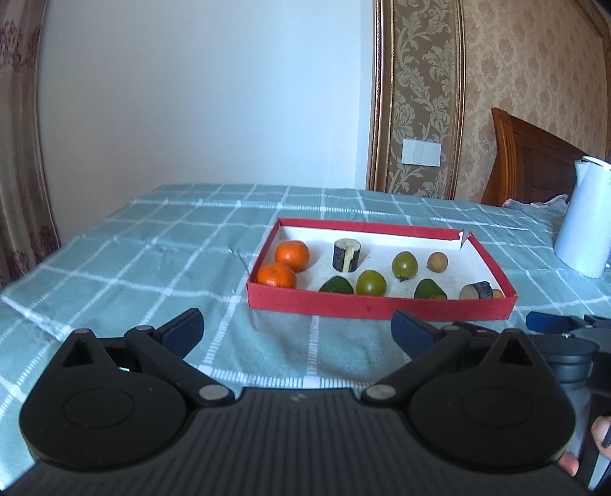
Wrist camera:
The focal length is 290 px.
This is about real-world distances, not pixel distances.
If I drew a straight line from pixel column 318, row 143 to pixel column 132, row 49, how long would it be? Reply in plain English.
=> distance from pixel column 318, row 143 to pixel column 132, row 49 is roughly 74.6 cm
which is nearer, pixel column 160, row 358 or pixel column 132, row 49
Reply in plain English.
=> Looking at pixel column 160, row 358 and pixel column 132, row 49, what sits nearer the lens is pixel column 160, row 358.
Which one is more in the foreground, pixel column 455, row 294 or pixel column 167, row 62? Reply in plain English.
=> Between pixel column 455, row 294 and pixel column 167, row 62, the lens is nearest to pixel column 455, row 294.
Which of the two, pixel column 167, row 227 or pixel column 181, row 284, is further from the camera? Reply in plain English.
=> Comparing pixel column 167, row 227 with pixel column 181, row 284, the object at greater depth is pixel column 167, row 227.
does pixel column 318, row 143 exceed 40 cm in distance from the camera
Yes or no?
=> Yes
